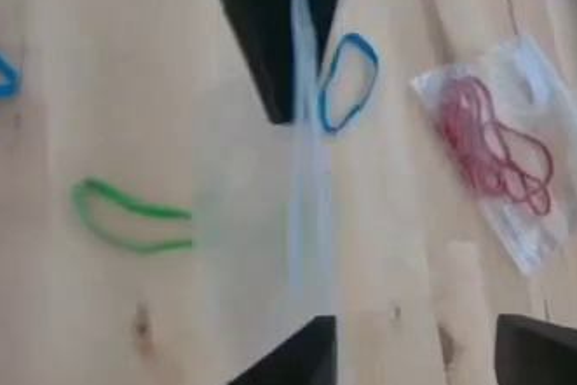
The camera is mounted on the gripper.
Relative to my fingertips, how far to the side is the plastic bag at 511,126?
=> Probably 4.2in to the right.
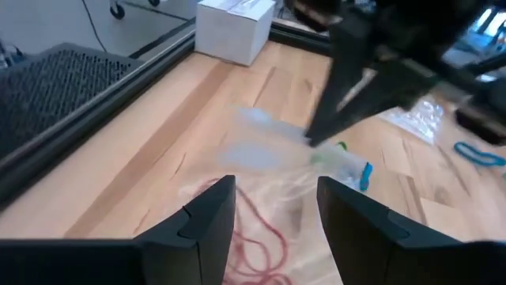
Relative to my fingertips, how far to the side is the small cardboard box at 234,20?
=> Probably 1.7in to the left.
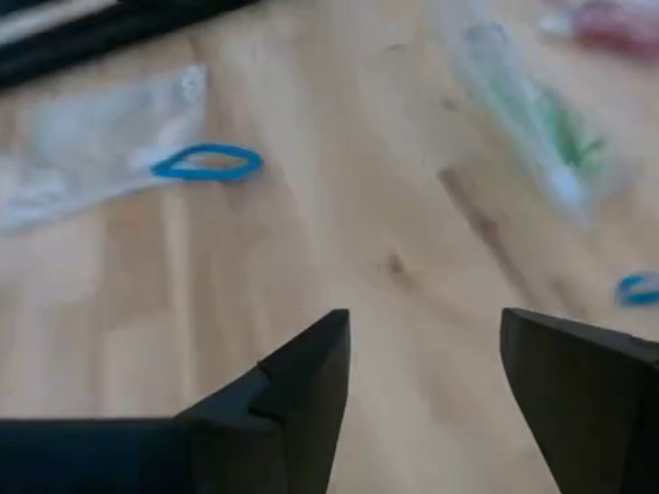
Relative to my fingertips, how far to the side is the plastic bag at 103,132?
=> Probably 9.8in to the left.
